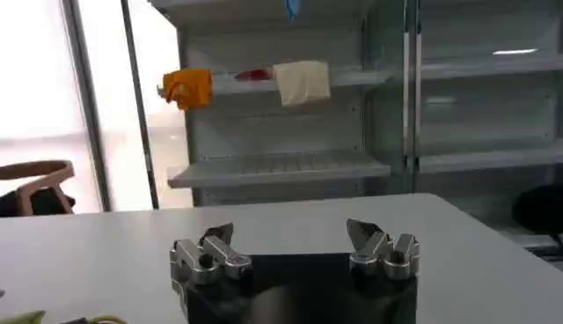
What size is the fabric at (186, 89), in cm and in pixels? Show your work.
Real size ≈ 18.9 cm
Edge pixels: (163, 91), (211, 87)
Apparent size = sqrt((211 - 163)^2 + (91 - 87)^2) = 48 px
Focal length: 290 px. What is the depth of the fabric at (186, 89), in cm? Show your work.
Distance from the camera = focal length * real size / apparent size = 290 * 18.9 / 48 = 114.2 cm
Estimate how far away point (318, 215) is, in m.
0.548
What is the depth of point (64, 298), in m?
0.341
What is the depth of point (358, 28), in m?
1.423
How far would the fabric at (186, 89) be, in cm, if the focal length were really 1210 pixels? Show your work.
Distance from the camera = focal length * real size / apparent size = 1210 * 18.9 / 48 = 476.4 cm
